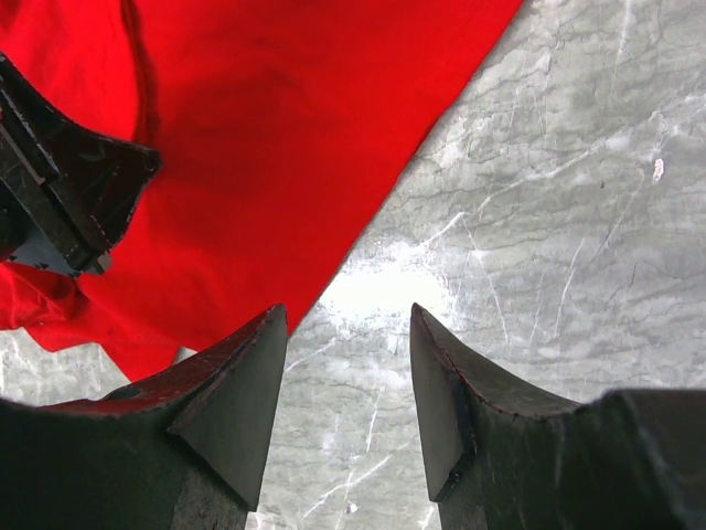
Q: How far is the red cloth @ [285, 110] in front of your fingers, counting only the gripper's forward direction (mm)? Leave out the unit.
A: 132
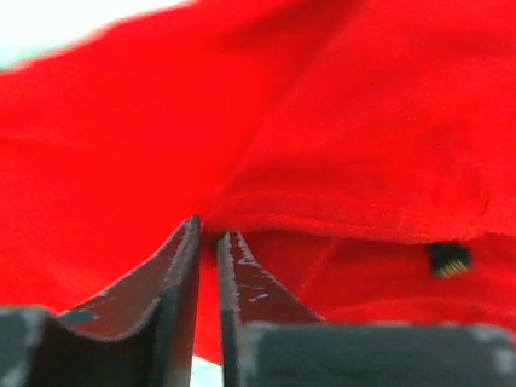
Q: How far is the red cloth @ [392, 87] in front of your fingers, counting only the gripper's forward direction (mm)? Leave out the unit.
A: 55
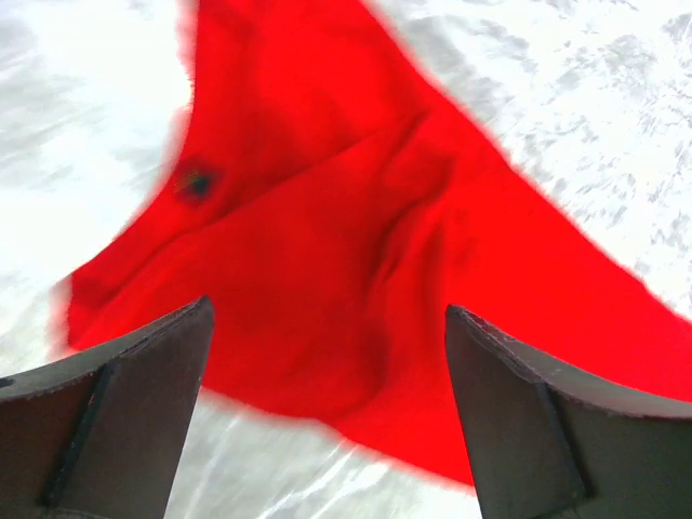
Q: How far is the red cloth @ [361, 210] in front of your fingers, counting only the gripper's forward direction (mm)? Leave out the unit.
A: 95
